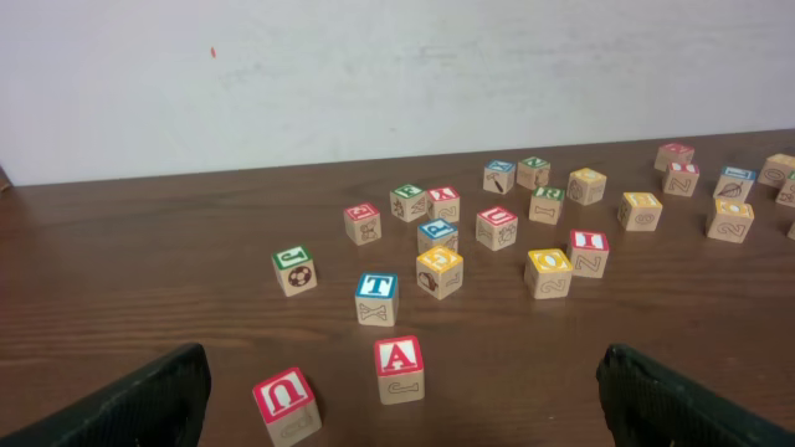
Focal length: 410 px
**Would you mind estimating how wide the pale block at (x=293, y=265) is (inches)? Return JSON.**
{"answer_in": 1.2}

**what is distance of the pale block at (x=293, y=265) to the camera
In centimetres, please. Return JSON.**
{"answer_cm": 35.1}

